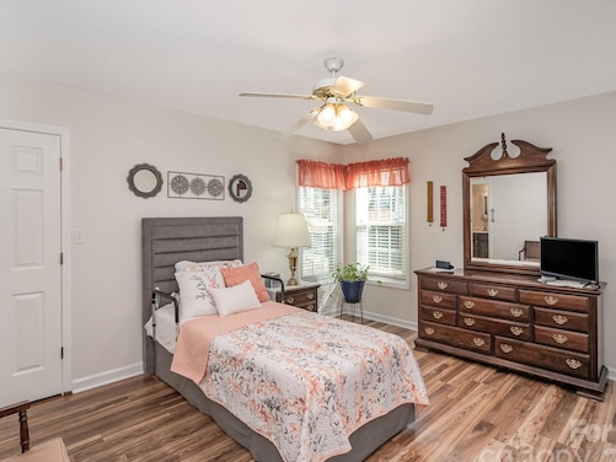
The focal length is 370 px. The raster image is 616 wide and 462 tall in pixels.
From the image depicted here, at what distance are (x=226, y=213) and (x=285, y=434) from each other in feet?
8.71

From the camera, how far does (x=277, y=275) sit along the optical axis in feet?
14.1

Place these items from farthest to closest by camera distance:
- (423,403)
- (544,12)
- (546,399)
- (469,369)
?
(469,369)
(546,399)
(423,403)
(544,12)

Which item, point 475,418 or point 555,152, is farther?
point 555,152

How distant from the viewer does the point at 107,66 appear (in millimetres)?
2684

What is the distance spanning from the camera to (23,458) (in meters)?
1.56

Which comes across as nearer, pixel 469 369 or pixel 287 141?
pixel 469 369

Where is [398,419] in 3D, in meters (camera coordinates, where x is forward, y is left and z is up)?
(2.52, -0.61, -1.27)

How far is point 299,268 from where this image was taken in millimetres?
4962

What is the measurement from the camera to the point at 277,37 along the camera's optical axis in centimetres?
226

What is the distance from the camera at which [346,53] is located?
2.49m

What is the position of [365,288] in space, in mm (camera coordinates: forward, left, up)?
(5366, -831, -823)

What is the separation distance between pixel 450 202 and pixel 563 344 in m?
1.88

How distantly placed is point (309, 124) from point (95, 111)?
2193mm

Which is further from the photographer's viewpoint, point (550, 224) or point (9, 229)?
point (550, 224)

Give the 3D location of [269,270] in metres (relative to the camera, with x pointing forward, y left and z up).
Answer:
(4.57, 0.47, -0.49)

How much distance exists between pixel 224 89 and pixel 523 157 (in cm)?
299

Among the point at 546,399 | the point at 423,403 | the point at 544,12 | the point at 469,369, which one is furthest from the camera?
the point at 469,369

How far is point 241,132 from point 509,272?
3276 mm

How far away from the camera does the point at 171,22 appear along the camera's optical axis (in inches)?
82.2

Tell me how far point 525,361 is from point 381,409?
185 cm

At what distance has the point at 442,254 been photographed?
4.55 metres

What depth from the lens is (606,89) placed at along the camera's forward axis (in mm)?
3257
